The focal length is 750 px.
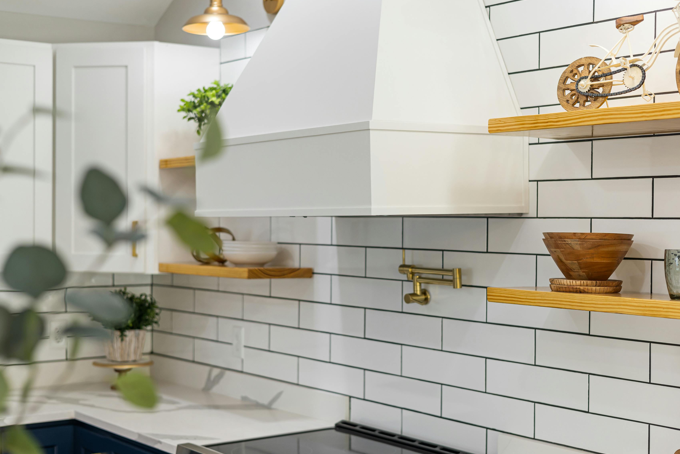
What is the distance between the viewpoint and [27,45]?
3071mm

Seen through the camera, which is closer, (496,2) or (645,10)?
(645,10)

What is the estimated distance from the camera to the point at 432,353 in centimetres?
230

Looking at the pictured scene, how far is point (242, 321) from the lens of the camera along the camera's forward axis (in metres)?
3.05

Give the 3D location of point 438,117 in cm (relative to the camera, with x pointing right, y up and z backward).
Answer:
(25, 28, -192)

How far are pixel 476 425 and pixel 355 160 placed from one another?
0.89m

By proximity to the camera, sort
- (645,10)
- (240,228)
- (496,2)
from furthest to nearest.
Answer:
(240,228) → (496,2) → (645,10)

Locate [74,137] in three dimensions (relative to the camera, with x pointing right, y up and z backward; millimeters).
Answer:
(-1092, 368, -3116)

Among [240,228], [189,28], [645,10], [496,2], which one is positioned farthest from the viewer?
[240,228]

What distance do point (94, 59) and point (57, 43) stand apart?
1.00 feet

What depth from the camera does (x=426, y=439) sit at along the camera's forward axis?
2.32 m

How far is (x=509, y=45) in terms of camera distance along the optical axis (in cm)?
211

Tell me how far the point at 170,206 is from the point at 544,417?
1902 millimetres

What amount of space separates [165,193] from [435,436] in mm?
1702

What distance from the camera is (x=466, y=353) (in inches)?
86.6

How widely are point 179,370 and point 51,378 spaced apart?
1.84ft

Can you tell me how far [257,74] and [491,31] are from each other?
2.27 feet

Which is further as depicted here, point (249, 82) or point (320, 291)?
point (320, 291)

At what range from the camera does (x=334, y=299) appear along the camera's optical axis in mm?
2647

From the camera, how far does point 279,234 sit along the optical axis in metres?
2.91

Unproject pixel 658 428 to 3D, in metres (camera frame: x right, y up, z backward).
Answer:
(0.75, -0.47, -1.76)

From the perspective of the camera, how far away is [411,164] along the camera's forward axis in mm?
1852
